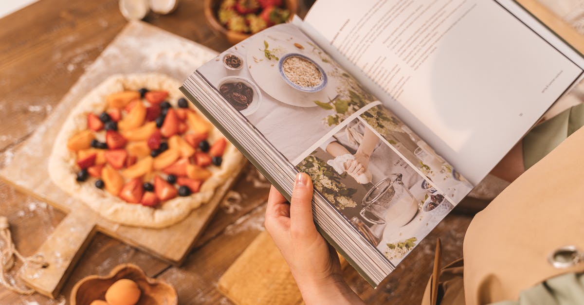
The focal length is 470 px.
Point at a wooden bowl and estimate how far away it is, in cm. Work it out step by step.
Location: (118, 273)
Edge pixels: (73, 287), (175, 290)
Apparent size = sqrt((175 - 73)^2 + (290 - 287)^2) = 102 px
True size ≈ 14.0 cm
Distance = focal length * true size / apparent size = 470 * 14.0 / 102 = 64.5 cm
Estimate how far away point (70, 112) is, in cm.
82.2
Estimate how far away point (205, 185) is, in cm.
76.8
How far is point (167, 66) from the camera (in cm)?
88.2
